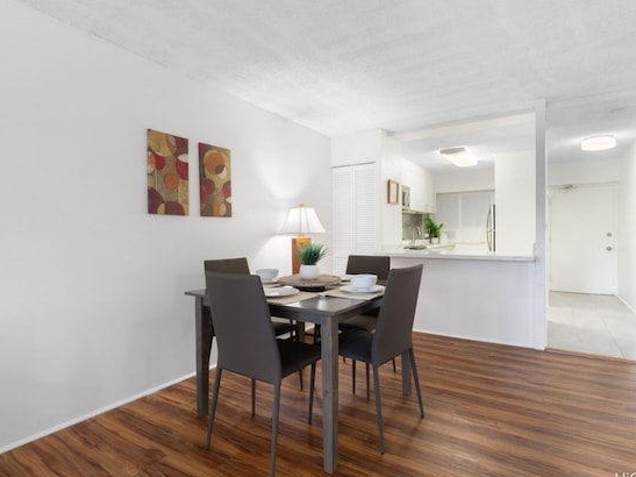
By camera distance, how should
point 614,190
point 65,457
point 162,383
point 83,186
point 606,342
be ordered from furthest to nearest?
point 614,190, point 606,342, point 162,383, point 83,186, point 65,457

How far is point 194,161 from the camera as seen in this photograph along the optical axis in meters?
2.97

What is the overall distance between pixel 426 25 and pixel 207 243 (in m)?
2.24

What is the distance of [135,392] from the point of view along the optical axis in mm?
2577

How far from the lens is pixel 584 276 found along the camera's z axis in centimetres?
606

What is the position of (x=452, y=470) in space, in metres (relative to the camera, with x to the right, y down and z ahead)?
(0.63, 1.08, 1.68)

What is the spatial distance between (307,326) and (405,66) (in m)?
2.84

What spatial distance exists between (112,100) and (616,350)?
460 cm

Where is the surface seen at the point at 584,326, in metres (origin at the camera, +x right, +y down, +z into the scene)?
(3.08, 1.01, 4.05)

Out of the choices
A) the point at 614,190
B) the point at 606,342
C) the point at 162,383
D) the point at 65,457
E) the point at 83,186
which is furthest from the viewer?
the point at 614,190

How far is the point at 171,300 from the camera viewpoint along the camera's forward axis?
111 inches

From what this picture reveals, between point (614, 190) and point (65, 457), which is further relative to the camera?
point (614, 190)

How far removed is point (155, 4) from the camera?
2020 mm

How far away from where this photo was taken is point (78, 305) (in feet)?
7.53

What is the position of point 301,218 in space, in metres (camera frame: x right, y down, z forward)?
(-0.15, -0.20, 3.61)

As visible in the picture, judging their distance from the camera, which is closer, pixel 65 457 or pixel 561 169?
pixel 65 457

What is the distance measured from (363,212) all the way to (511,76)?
2.11 meters

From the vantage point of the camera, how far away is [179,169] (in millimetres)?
2844

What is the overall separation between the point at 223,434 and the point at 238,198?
196 centimetres

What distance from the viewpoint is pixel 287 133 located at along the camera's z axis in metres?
3.93

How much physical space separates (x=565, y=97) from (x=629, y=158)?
112 inches

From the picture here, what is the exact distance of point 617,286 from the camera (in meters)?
5.75

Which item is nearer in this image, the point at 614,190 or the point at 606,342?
the point at 606,342
